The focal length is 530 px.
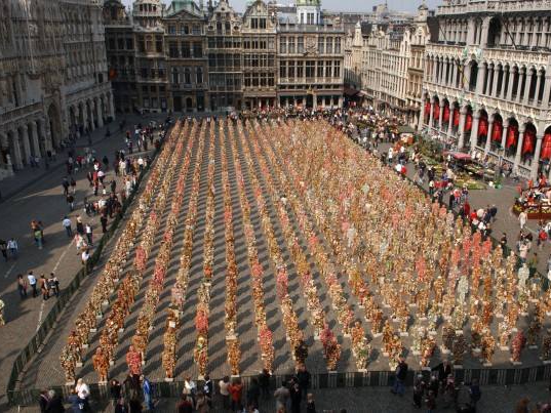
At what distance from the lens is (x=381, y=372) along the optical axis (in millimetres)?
19010

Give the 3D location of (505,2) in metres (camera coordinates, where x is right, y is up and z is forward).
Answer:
(21.74, 19.32, 49.43)

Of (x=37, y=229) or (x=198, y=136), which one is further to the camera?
(x=198, y=136)

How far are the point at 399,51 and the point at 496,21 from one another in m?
22.9

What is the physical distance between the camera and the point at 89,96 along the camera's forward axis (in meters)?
71.5

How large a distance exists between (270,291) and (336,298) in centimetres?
363

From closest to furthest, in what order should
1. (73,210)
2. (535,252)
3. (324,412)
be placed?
(324,412) < (535,252) < (73,210)

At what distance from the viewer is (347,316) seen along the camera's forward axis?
22.3 metres

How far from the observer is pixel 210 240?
98.2 feet

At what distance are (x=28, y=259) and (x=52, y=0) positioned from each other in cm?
4135

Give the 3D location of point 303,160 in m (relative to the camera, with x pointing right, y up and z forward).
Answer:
(2.49, 4.13, 47.41)

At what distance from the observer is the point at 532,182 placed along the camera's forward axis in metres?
41.4

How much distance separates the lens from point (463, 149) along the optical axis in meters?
56.4

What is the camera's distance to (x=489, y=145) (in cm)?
5220

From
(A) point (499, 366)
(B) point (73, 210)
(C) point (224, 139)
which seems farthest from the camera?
(C) point (224, 139)

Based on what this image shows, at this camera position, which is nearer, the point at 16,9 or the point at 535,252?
the point at 535,252

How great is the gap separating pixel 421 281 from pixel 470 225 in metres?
9.55

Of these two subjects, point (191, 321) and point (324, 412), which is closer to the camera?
point (324, 412)

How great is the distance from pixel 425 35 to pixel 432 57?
555 cm

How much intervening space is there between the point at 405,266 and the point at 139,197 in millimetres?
22283

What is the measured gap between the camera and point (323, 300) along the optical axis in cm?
2545

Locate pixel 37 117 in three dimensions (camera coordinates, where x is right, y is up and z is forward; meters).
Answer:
(-24.01, 9.01, 54.54)

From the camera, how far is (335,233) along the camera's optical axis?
103 ft
